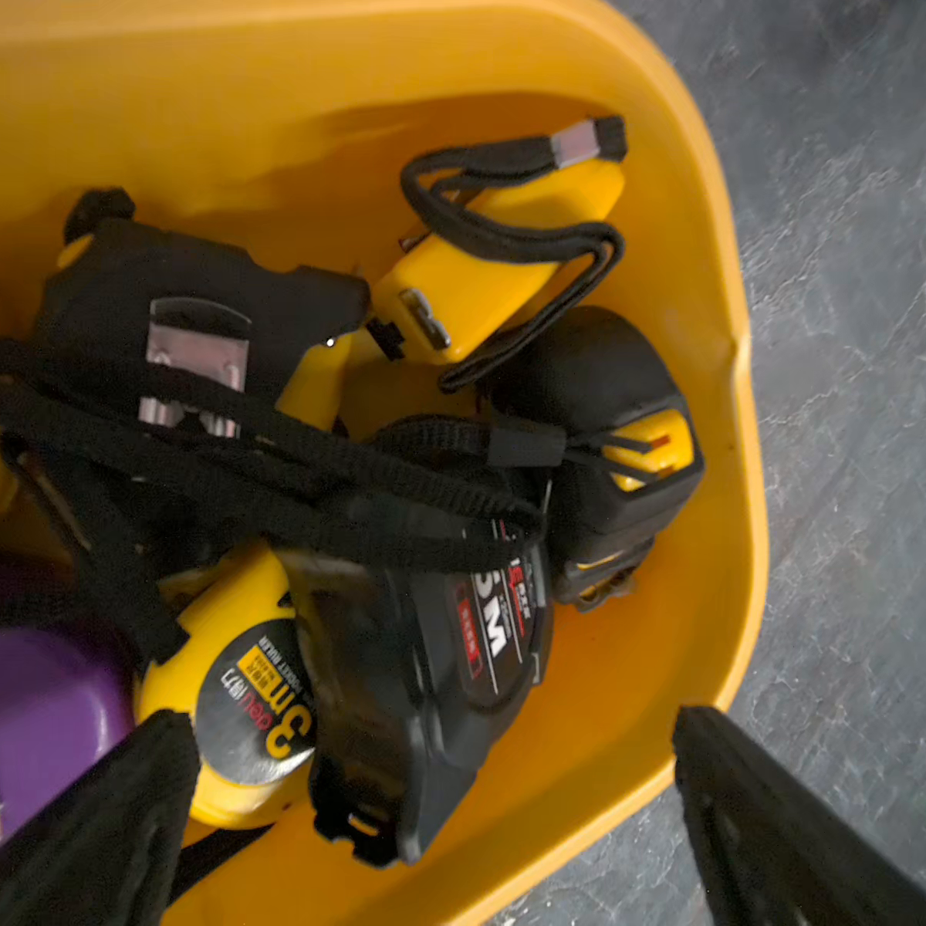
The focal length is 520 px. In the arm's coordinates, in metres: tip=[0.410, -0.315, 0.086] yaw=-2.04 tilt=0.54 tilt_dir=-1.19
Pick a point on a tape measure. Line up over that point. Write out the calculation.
Tape measure: at (236, 680)
Going straight down, the gripper lands at: (414, 730)
Offset right in the image ≈ -0.030 m
Offset up in the image ≈ 0.000 m
Image right, in the arm's axes = (cos(yaw), sin(yaw)) = (cos(-2.04), sin(-2.04)) = (-0.452, -0.892)
Image up, in the arm's axes = (-sin(yaw), cos(yaw)) = (0.892, -0.452)
Move = offset right × image right + offset up × image up = -0.030 × (-0.452, -0.892) + 0.000 × (0.892, -0.452) = (0.014, 0.027) m
New position = tip + move = (0.410, -0.315) + (0.014, 0.027) = (0.424, -0.288) m
Distance to move = √(0.014² + 0.027²) = 0.030 m
Lined up to begin with (within 0.02 m)? 0.030 ≥ 0.02, so no
